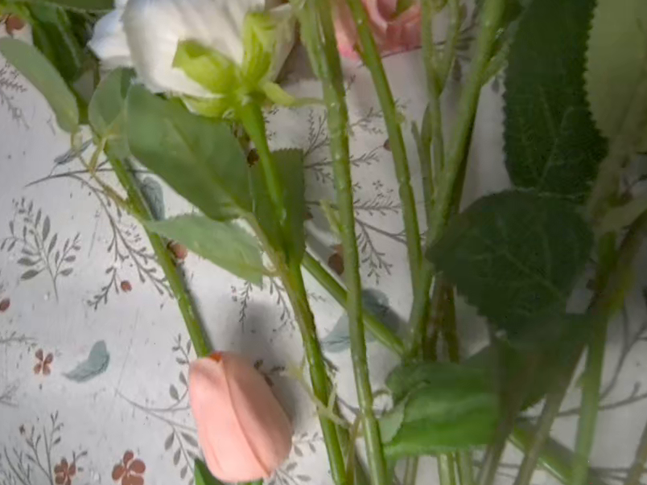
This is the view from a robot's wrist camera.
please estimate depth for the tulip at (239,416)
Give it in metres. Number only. 0.188
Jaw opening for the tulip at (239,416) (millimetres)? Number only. 31
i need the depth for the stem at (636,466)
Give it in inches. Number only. 6.8
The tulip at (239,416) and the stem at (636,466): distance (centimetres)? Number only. 13.0
